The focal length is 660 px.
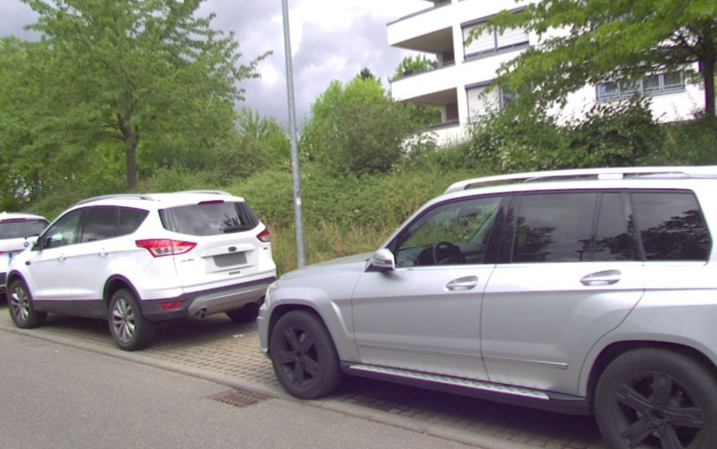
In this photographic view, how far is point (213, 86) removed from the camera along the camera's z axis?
17691mm

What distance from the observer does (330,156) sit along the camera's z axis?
13.1m

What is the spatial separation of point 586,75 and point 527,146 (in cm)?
159

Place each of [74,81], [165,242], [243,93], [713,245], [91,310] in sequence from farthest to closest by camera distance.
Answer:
[243,93]
[74,81]
[91,310]
[165,242]
[713,245]

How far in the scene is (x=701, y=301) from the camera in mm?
3261

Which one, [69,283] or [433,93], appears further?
[433,93]

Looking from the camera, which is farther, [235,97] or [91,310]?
[235,97]

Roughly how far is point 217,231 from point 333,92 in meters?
56.1

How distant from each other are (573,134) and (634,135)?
3.08 ft

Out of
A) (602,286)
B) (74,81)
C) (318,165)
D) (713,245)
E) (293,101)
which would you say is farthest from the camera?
(74,81)

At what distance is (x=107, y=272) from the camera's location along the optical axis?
7480 millimetres

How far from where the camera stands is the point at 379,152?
43.0 feet

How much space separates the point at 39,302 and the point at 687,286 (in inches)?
312

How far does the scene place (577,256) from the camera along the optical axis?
12.3ft

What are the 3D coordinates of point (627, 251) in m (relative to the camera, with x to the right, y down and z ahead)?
(1.50, 0.14, 3.62)

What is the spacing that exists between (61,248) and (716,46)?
9987 mm

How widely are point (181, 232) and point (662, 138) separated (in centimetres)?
693

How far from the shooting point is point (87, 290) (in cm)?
786

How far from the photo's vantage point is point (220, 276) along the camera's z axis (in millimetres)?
7257

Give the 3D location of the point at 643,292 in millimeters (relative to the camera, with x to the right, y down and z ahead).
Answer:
(1515, 346, 3460)

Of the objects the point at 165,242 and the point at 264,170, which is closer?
the point at 165,242

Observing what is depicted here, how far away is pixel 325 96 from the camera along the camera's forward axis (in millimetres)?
63272

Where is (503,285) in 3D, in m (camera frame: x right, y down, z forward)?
(0.89, 0.36, 4.01)
